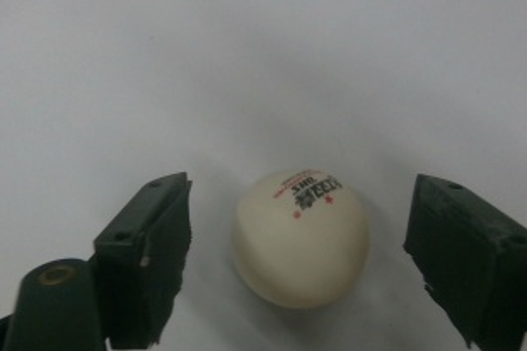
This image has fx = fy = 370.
For this image, determine the depth of the cream ping-pong ball. Reply in plain English. -> Around 3.6 in.
Looking at the picture, what's the actual width of the cream ping-pong ball? Reply in plain English. -> It measures about 1.4 in.
